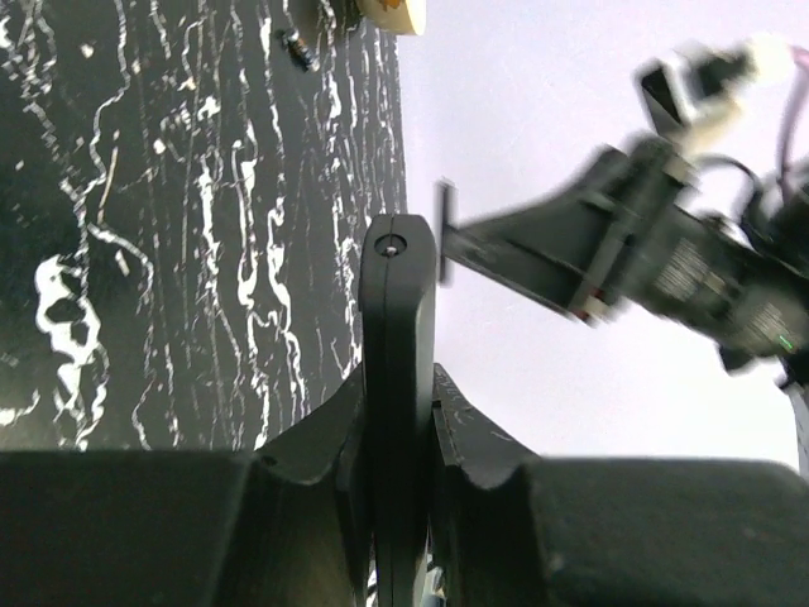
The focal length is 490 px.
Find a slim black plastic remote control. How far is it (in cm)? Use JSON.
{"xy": [300, 51], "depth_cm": 38.9}
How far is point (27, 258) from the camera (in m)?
0.177
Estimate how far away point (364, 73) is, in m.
0.558
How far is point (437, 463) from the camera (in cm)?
8.9
